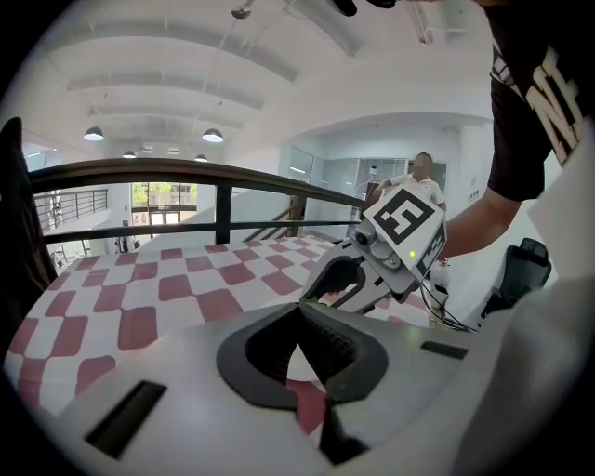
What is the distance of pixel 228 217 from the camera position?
52.8 centimetres

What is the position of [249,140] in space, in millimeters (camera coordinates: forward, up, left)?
(3882, 3084, 1510)

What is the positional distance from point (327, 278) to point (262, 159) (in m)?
4.12

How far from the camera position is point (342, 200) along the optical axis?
1080 millimetres

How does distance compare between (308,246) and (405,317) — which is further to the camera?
(308,246)

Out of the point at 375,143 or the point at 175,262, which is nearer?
the point at 175,262

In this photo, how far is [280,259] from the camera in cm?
43.4

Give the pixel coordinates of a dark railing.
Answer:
(167, 172)

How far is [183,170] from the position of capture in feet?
1.21

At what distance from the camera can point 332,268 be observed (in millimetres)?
193

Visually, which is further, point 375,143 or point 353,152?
point 353,152

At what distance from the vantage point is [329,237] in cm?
437.2

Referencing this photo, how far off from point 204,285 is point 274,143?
3688 mm

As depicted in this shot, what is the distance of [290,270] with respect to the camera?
0.38 meters

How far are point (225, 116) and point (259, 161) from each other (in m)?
2.31

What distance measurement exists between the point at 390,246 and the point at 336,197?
924mm

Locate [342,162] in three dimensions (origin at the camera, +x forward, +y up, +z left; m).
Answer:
(3.811, 2.232, -1.373)

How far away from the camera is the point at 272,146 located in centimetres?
320.0
